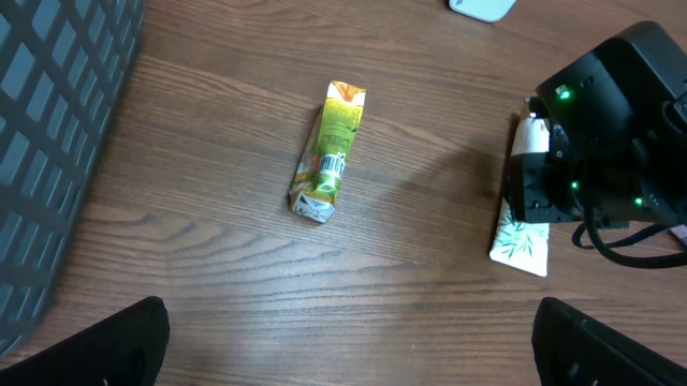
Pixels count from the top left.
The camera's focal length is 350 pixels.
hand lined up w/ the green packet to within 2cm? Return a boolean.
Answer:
false
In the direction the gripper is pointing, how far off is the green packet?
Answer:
22.8cm
